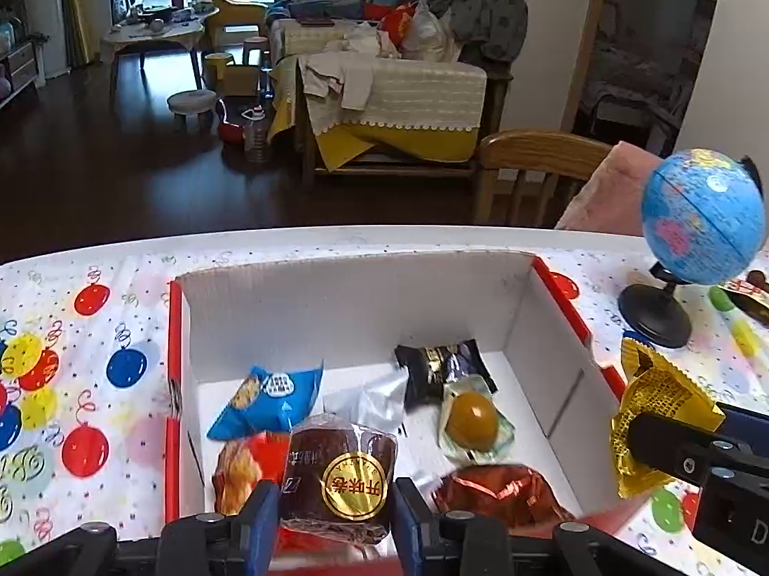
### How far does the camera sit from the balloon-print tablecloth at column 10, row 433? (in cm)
38.2 centimeters.

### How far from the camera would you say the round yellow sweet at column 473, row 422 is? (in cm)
38.4 centimeters.

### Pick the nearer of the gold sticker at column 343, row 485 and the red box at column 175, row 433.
The gold sticker.

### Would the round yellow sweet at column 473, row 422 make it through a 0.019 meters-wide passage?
No.

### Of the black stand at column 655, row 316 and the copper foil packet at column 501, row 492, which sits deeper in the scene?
The black stand.

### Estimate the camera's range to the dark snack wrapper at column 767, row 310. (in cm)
53.2 centimeters.

